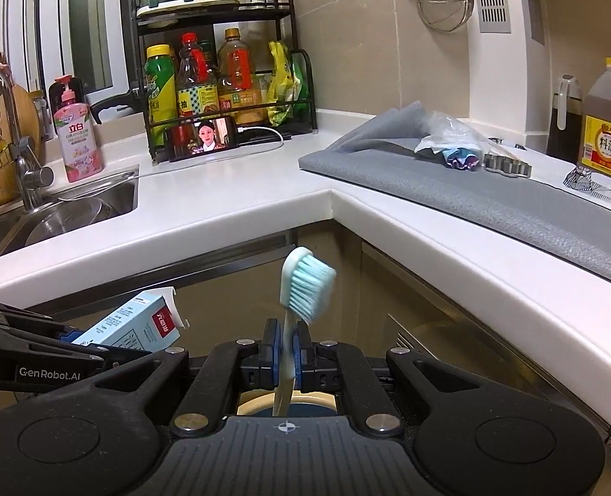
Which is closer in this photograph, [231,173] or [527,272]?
[527,272]

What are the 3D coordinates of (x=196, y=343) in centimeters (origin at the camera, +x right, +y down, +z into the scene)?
(-14.6, 12.9, 40.9)

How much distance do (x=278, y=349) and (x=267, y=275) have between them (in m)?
0.313

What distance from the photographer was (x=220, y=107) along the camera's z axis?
0.686 meters

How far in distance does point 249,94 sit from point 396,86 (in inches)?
13.48

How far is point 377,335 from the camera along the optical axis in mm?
427

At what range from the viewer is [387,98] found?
56.5 cm

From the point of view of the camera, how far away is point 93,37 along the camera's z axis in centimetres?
65.2

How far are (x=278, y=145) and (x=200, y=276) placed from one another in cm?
41.4

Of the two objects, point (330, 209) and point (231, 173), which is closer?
point (330, 209)

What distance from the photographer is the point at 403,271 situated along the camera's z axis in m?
0.339

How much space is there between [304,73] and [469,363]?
714mm

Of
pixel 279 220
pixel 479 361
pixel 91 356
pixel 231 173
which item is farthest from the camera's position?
pixel 231 173

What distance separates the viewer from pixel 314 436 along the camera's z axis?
0.053 metres

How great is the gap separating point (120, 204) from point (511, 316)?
1.753ft

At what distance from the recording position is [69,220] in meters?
0.447

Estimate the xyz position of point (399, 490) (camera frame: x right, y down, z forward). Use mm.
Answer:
(15, 38, 39)

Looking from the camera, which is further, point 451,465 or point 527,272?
point 527,272

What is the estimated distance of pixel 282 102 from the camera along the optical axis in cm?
72.3

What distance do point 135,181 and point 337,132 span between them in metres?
0.465

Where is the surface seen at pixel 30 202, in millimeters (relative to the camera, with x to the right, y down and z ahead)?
(-642, -111, 553)

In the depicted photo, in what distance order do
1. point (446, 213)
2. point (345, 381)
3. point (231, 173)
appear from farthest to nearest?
point (231, 173)
point (446, 213)
point (345, 381)

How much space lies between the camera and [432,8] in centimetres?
46.1
